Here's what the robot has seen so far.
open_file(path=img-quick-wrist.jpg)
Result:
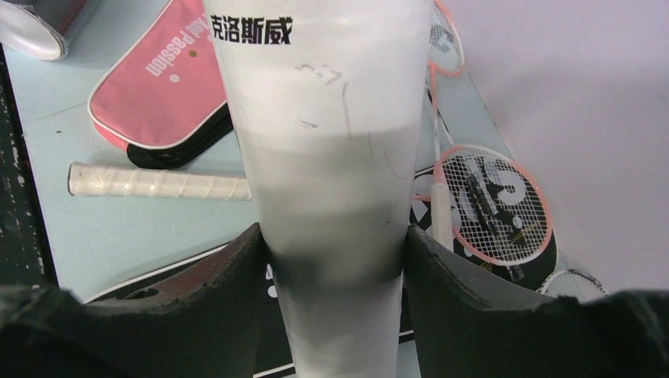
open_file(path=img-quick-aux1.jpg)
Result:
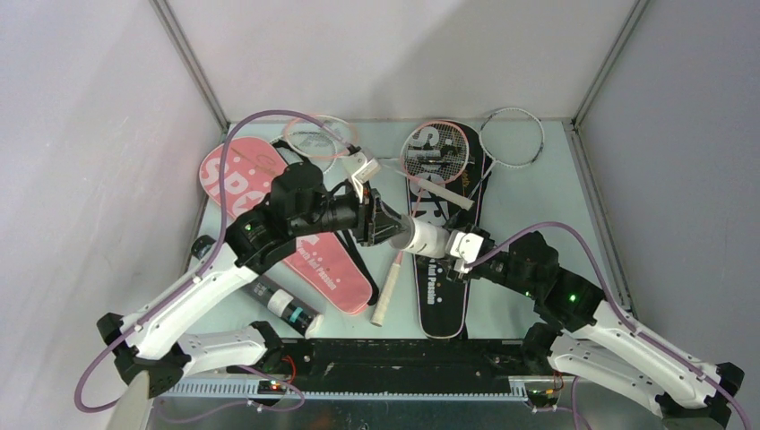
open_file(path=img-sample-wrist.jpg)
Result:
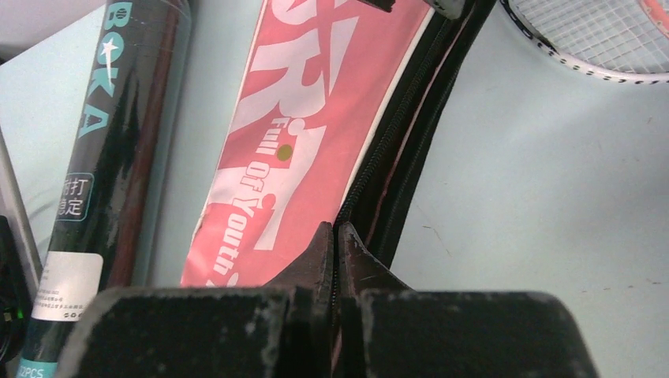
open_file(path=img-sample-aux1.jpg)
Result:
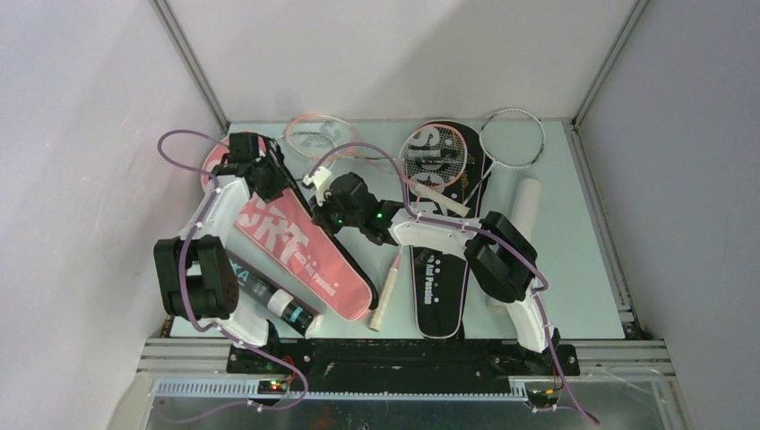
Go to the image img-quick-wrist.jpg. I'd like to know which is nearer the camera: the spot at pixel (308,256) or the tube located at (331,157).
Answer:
tube located at (331,157)
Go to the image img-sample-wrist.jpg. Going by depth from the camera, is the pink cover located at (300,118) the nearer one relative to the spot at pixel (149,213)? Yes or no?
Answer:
Yes
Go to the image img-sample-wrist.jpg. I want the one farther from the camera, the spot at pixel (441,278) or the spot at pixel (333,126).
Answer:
spot at pixel (441,278)
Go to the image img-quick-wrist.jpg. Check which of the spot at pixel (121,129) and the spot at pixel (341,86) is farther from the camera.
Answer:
spot at pixel (121,129)
